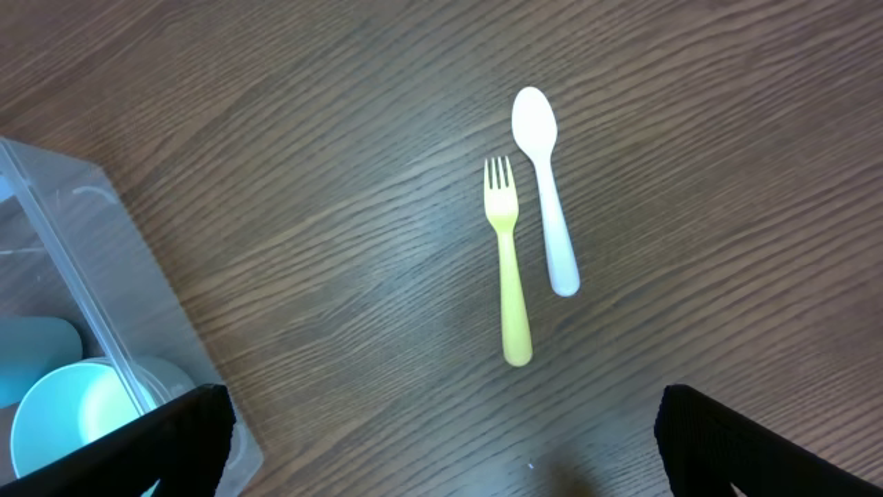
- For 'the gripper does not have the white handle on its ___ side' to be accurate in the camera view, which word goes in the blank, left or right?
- left
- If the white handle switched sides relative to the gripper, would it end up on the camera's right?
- no
